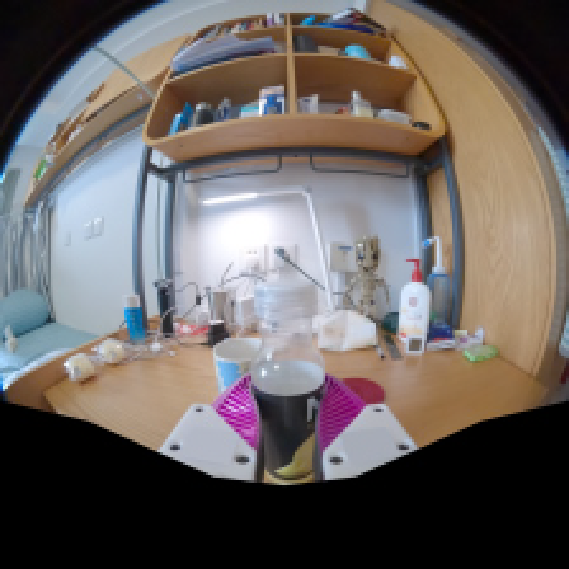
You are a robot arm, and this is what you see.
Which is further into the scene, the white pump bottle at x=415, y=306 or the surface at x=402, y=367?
The white pump bottle at x=415, y=306

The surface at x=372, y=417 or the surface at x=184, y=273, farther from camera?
The surface at x=184, y=273

